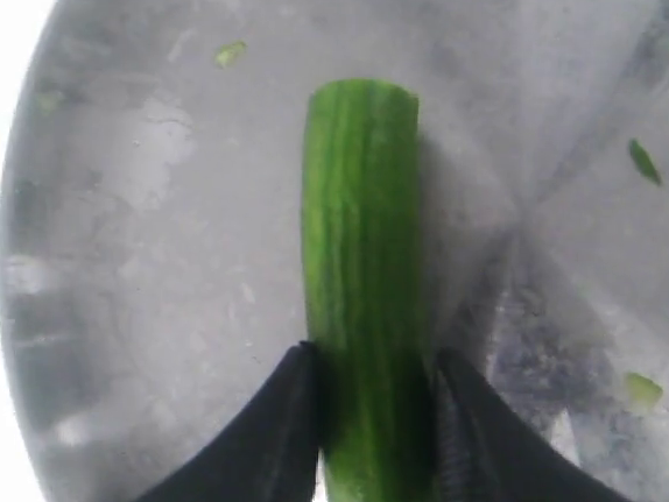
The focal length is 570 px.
* **gripper lateral delta to the slender green vegetable seen at (360, 287):** 0.3 centimeters to the left
* **Image-frame vertical shift to point the gripper at the slender green vegetable seen at (360, 287):** up
